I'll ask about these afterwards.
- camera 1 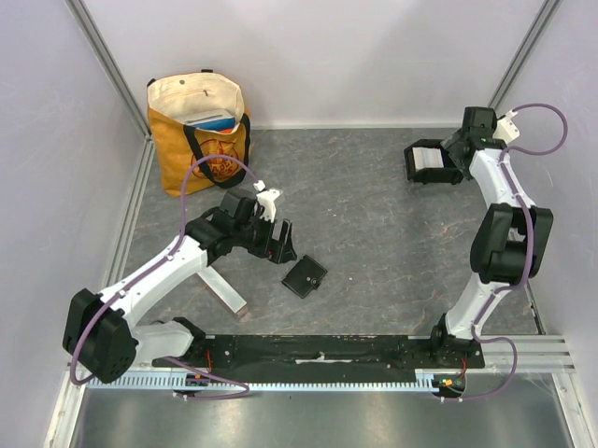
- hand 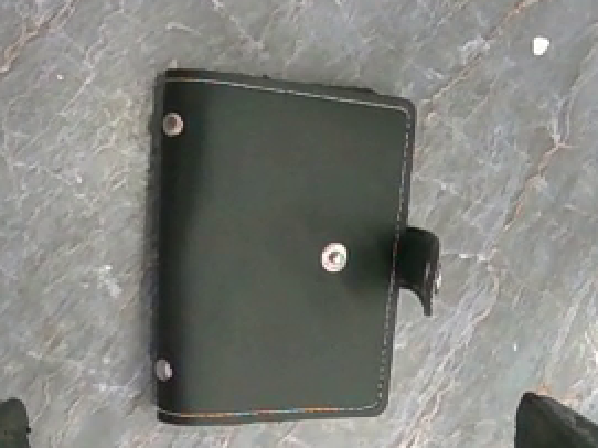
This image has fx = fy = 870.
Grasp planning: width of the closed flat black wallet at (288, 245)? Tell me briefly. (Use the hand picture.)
Looks like 86 mm.
